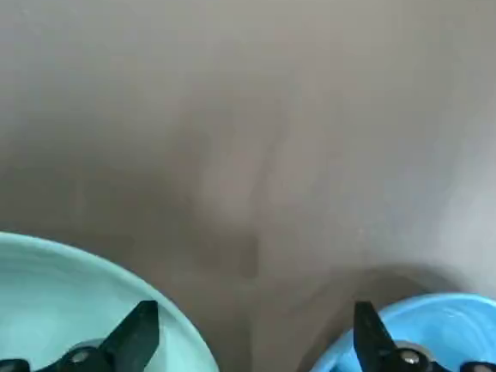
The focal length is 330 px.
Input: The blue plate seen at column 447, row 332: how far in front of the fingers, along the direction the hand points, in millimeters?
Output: 42 mm
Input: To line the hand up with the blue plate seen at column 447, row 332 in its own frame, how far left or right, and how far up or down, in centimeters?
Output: 11.2 cm right; 3.6 cm down
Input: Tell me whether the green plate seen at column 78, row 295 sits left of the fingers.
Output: yes
